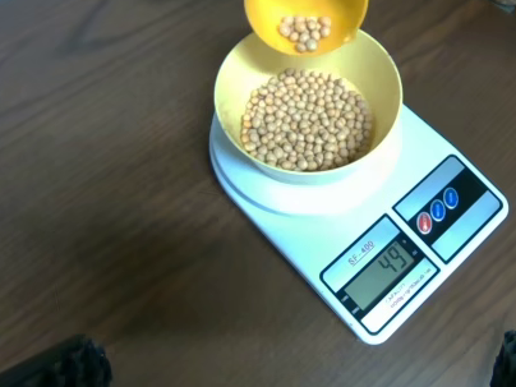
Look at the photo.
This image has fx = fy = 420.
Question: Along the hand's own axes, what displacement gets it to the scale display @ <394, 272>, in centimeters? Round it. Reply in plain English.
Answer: Move 6 cm to the right, 9 cm down and 17 cm forward.

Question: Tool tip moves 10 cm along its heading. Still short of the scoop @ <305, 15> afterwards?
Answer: Yes

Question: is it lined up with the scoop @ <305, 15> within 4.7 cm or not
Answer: No

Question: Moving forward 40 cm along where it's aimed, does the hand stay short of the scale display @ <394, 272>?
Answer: No

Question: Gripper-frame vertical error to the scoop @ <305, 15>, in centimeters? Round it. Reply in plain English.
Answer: For the arm to point straight at the scoop @ <305, 15>, its up/down shift in the gripper's own frame is 7 cm up.

